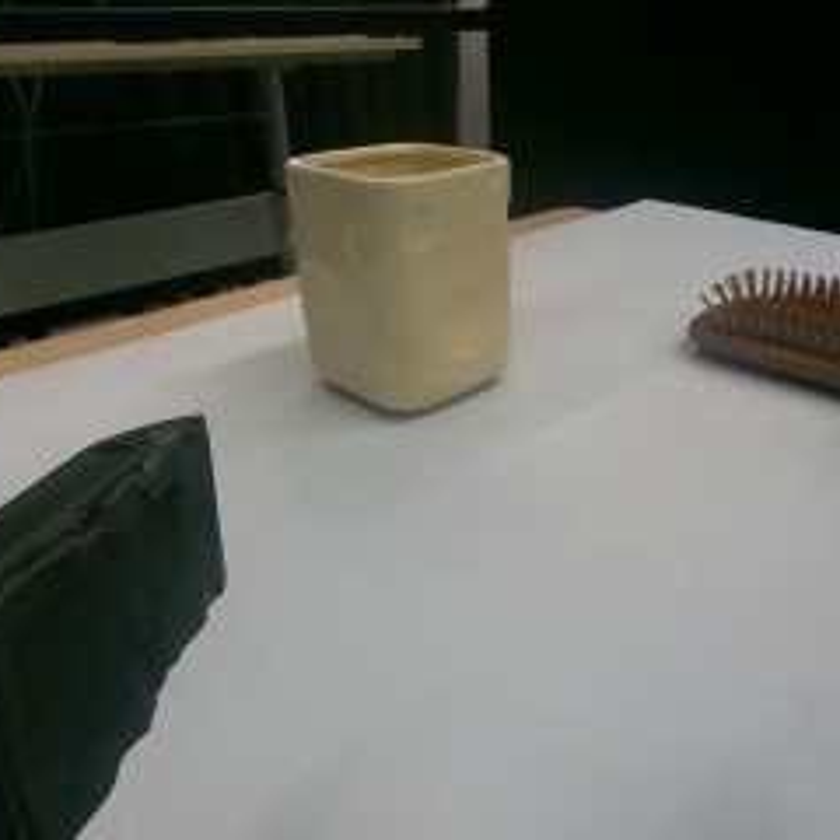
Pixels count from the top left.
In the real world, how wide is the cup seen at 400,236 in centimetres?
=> 9.6cm
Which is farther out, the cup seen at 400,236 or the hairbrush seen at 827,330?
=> The hairbrush
